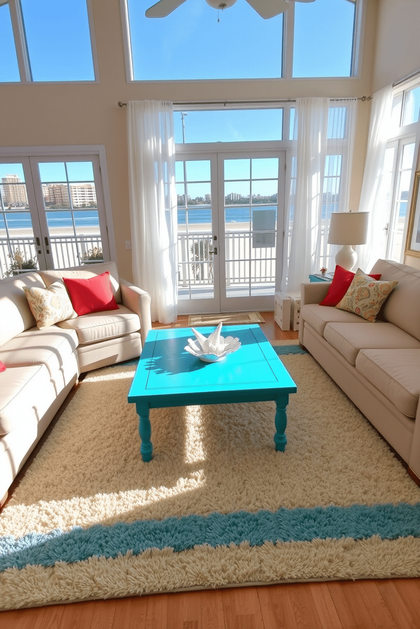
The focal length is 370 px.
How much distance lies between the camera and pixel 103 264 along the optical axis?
4.06 metres

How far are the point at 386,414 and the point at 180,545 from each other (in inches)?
54.9

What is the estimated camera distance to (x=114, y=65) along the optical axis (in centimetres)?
424

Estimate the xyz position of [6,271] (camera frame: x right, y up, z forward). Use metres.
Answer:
(-2.65, 0.56, 4.82)

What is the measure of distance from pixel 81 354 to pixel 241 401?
5.73 feet

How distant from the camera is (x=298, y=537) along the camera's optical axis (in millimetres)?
1694

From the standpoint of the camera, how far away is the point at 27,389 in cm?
224

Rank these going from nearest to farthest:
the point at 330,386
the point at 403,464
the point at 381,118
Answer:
the point at 403,464
the point at 330,386
the point at 381,118

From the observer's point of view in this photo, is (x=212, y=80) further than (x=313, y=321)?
Yes

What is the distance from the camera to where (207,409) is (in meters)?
2.78

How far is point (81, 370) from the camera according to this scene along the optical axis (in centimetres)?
335

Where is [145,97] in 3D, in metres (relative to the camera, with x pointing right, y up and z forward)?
(-0.75, 2.54, 4.34)

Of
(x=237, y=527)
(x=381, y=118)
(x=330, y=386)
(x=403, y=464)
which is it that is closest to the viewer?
(x=237, y=527)

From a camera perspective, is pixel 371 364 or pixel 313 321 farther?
pixel 313 321

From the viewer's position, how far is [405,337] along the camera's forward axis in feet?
9.12

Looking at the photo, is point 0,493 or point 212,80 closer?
point 0,493

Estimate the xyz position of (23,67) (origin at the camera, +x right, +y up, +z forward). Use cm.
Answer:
(-211, 280, 419)

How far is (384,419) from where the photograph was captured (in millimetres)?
2258

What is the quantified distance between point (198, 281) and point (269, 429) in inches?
113

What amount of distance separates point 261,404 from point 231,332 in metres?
0.64

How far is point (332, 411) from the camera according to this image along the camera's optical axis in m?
2.69

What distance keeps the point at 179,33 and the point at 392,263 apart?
3548 millimetres

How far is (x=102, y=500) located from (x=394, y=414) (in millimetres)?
1690
